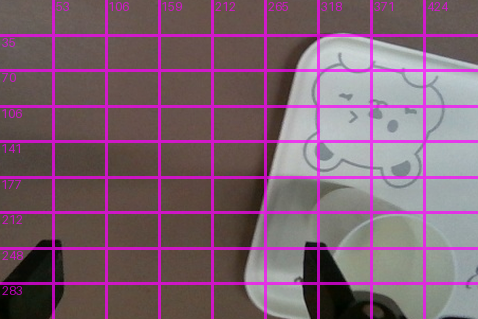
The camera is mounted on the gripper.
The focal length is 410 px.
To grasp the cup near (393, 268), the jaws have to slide right.
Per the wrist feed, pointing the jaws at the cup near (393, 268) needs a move down.
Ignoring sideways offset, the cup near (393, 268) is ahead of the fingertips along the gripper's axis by twelve centimetres.
